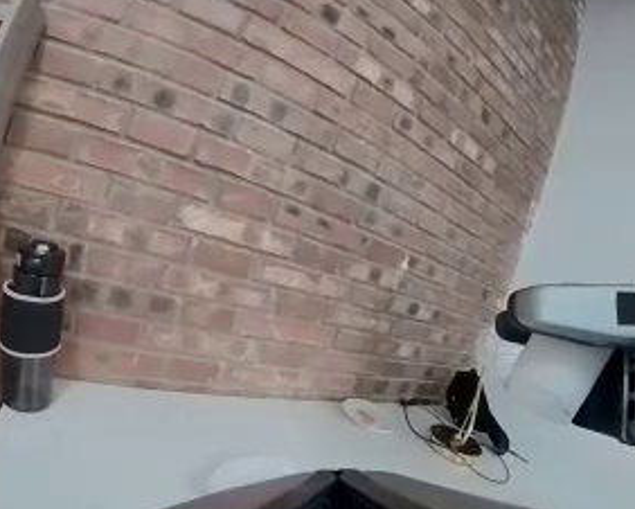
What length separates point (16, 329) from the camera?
37.5 centimetres

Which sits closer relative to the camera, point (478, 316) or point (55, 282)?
point (55, 282)

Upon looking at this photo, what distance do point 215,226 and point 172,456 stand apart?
39.6 centimetres

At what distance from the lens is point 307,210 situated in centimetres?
69.6

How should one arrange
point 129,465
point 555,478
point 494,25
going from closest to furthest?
point 129,465, point 555,478, point 494,25

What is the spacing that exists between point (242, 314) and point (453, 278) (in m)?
0.62

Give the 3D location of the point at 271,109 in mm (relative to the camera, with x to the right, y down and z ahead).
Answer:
(-86, -271, 621)

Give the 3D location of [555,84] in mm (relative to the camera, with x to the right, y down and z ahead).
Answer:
(841, -646, 1042)

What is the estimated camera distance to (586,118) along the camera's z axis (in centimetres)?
102.9

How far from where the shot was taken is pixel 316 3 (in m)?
0.61

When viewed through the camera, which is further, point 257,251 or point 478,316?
point 478,316

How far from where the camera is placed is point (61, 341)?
512mm

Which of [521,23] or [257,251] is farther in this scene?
[521,23]

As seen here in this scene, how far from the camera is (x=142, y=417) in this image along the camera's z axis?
0.51 m

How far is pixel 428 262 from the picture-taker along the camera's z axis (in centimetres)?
89.3

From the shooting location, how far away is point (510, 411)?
93.8 centimetres

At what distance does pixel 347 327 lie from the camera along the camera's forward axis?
31.65 inches

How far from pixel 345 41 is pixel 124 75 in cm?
42.2

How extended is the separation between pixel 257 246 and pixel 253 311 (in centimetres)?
13.4

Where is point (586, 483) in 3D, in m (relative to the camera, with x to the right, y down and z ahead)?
(0.819, 0.664, 0.710)

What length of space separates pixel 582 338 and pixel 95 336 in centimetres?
67.5

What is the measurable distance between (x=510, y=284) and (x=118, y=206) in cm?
119.6

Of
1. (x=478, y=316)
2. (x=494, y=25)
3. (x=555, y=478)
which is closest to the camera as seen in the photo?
(x=555, y=478)
